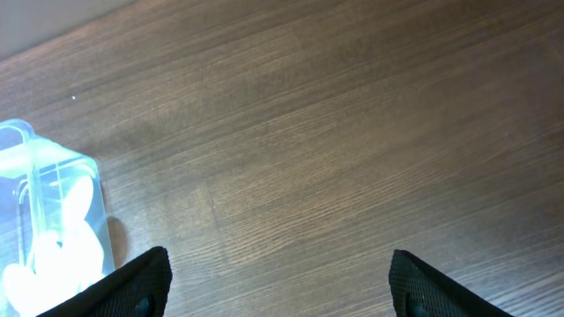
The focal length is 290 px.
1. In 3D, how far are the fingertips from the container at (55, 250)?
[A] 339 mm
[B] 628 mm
[A] 339 mm
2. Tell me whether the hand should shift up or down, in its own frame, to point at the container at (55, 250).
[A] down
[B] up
[A] down
